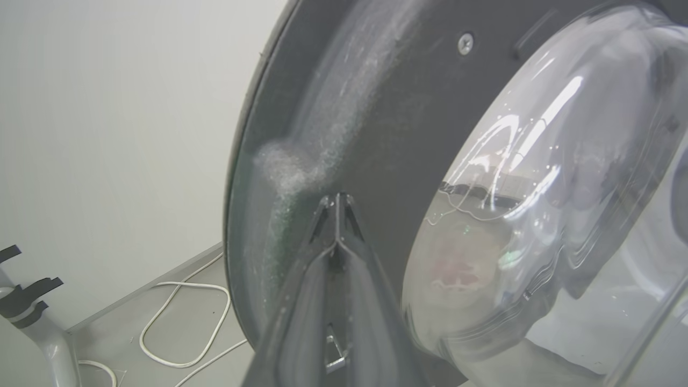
**Question:** Quick one: depth of the spot at pixel [210, 345]?
**Answer:** 66cm

**Question:** Depth estimate for the spot at pixel [127, 343], please.
**Answer:** 69cm

**Question:** Is the spot at pixel [147, 365] less than 30cm away from where the picture was taken? Answer yes or no.
**Answer:** No

**Question:** distance from the spot at pixel [127, 343] to the spot at pixel [147, 365]?
**Answer:** 12cm

**Question:** Can you tell how far the spot at pixel [138, 352] is from the camera?
**Answer:** 66cm

**Question:** Is the spot at pixel [174, 338] set back farther from the camera than the spot at pixel [54, 80]? Answer yes or no.
**Answer:** Yes

